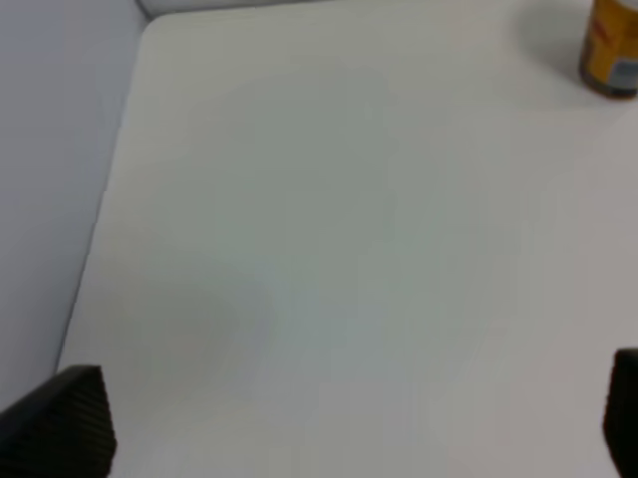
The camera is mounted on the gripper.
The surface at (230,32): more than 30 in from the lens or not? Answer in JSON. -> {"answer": false}
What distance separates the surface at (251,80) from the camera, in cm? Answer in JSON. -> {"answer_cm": 53.1}
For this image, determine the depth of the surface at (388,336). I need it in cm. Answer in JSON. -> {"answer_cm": 40.7}
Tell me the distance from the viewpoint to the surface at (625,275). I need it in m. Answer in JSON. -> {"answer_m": 0.401}
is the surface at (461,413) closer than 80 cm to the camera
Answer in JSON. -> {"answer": true}
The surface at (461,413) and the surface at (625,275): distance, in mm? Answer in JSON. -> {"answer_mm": 143}
